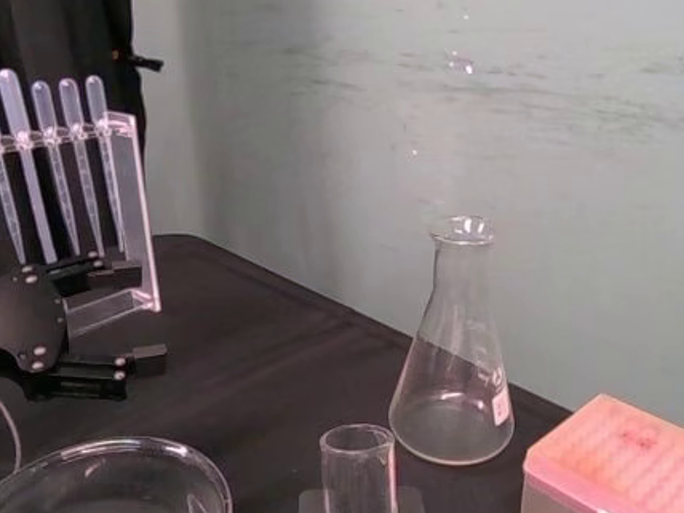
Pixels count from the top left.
Question: What is the distance between the camera and the surface at x=502, y=8, in meters?
Answer: About 0.748 m.

Question: Is it the case that the surface at x=176, y=401 lies farther from the camera than the surface at x=306, y=312? (yes/no)
Answer: No.

Question: At what distance from the camera does the surface at x=248, y=227 appear, in meters?
Answer: About 1.282 m.

Question: If I'm looking through this camera, how far away is the surface at x=256, y=187, in meters?
Answer: About 1.226 m.

